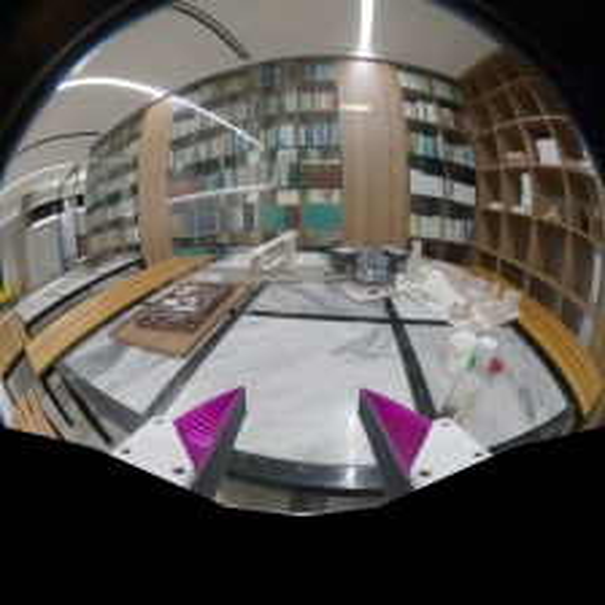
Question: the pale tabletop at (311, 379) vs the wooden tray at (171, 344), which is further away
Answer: The wooden tray.

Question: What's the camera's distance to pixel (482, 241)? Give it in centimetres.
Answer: Around 217.0 centimetres.

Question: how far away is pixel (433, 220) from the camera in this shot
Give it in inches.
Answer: Around 88.9 inches.

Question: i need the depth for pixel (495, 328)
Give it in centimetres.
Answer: Around 71.3 centimetres.

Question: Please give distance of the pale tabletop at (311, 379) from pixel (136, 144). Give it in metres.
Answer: Around 4.190 metres.

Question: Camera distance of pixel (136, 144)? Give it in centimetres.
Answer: Around 231.8 centimetres.

